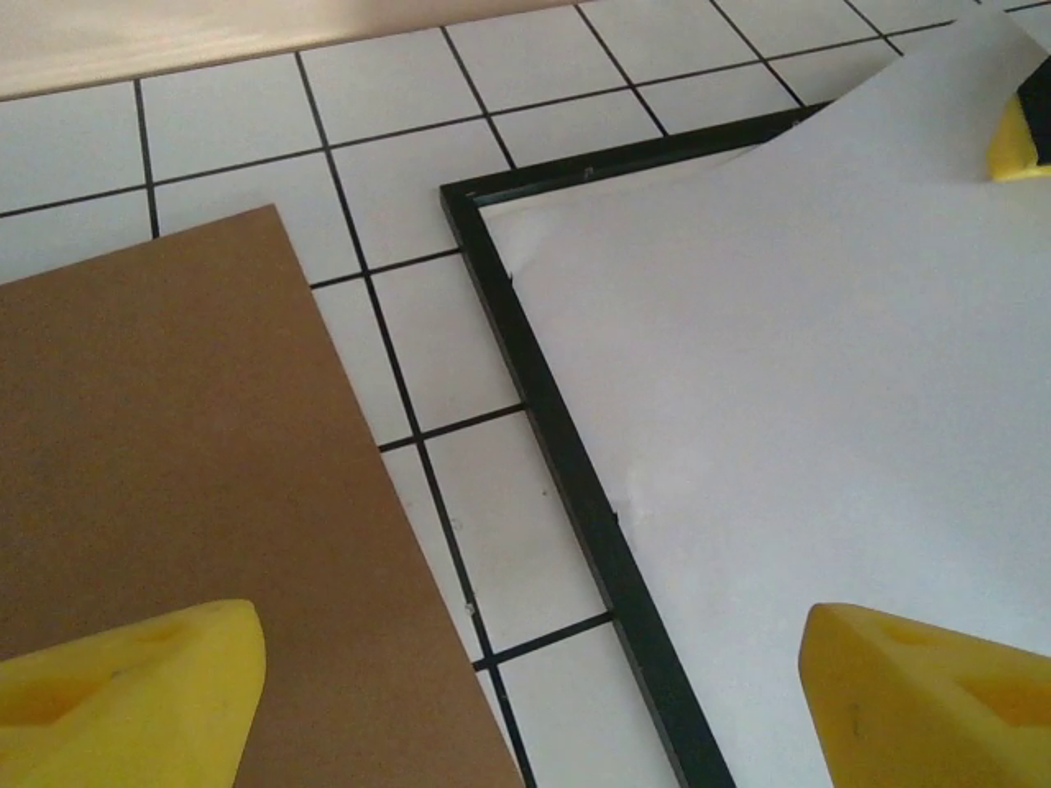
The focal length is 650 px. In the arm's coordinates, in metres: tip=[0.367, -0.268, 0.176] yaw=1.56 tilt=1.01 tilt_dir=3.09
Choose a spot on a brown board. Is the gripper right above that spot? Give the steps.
Brown board: at (191, 460)
Going straight down, the gripper lands at: (497, 728)
Gap right in the picture ≈ -0.135 m
Gap up in the picture ≈ 0.103 m
Picture right, in the arm's axes = (cos(yaw), sin(yaw)) = (cos(1.56), sin(1.56)) = (0.011, 1.000)
Picture up, in the arm's axes = (-sin(yaw), cos(yaw)) = (-1.000, 0.011)
Move = gap right * picture right + gap up * picture up = -0.135 * (0.011, 1.000) + 0.103 * (-1.000, 0.011) = (-0.104, -0.134) m
Goal = tip + move = (0.367, -0.268) + (-0.104, -0.134) = (0.263, -0.402) m
Length of the move = sqrt((-0.104)^2 + (-0.134)^2) = 0.170 m
Lined up (within 0.02 m)? 0.170 >= 0.02, so no
